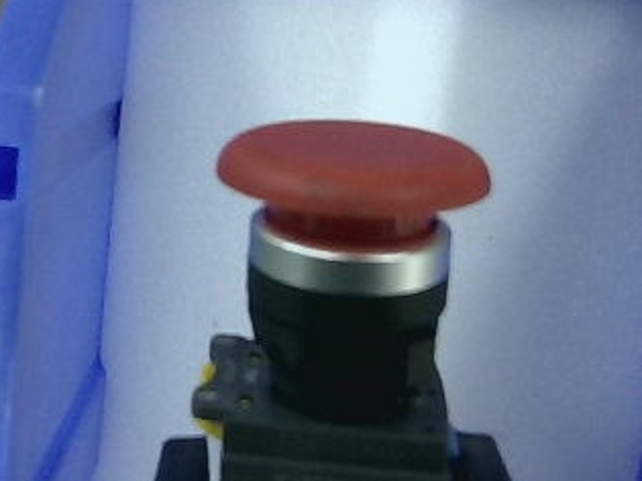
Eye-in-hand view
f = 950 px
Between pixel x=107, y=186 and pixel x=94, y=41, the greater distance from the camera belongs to pixel x=107, y=186.
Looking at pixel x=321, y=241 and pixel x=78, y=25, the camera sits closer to pixel x=321, y=241.
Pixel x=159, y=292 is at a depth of 29 centimeters.
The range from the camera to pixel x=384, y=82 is 28 centimeters.
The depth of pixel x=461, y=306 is 30 centimeters.
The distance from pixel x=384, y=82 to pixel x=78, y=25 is 11 centimeters.
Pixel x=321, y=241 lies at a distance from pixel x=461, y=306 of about 17 centimeters.
